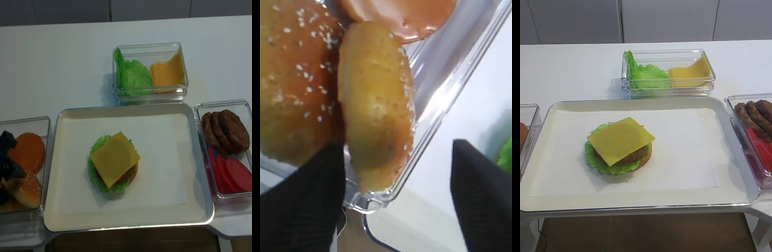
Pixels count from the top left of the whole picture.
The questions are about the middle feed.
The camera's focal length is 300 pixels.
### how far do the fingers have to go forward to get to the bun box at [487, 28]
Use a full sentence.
Ignoring sideways offset, the bun box at [487, 28] is ahead of the fingertips along the tool axis by 13.9 cm.

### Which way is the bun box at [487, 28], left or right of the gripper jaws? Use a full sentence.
The side of the gripper that the bun box at [487, 28] is on is the right.

